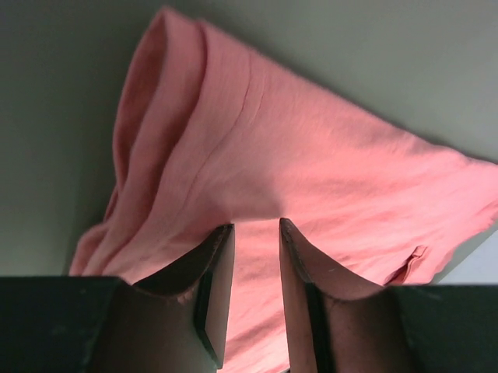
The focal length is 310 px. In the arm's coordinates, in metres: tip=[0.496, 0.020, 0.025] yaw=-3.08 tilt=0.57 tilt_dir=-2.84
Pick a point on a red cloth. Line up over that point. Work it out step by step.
Red cloth: at (311, 155)
Spot straight below the gripper: (250, 221)
Error right in the picture ≈ 0.030 m
Error up in the picture ≈ 0.032 m
Picture right, in the arm's axes = (cos(yaw), sin(yaw)) = (cos(-3.08), sin(-3.08)) = (-0.998, -0.062)
Picture up, in the arm's axes = (-sin(yaw), cos(yaw)) = (0.062, -0.998)
Move = error right * picture right + error up * picture up = 0.030 * (-0.998, -0.062) + 0.032 * (0.062, -0.998) = (-0.028, -0.034) m
New position = tip + move = (0.496, 0.020) + (-0.028, -0.034) = (0.468, -0.014) m
Distance to move = sqrt((-0.028)^2 + (-0.034)^2) = 0.044 m
Lined up before the move (within 0.02 m)? 0.044 >= 0.02, so no
